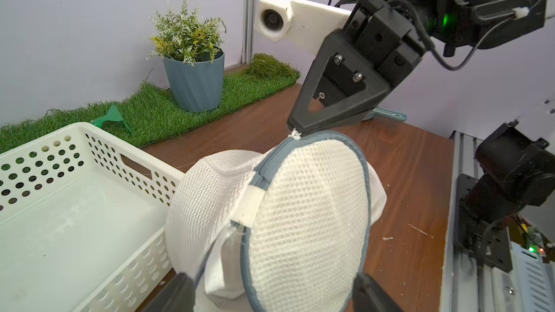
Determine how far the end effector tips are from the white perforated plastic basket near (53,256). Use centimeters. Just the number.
33.1

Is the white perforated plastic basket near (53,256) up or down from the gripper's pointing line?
down

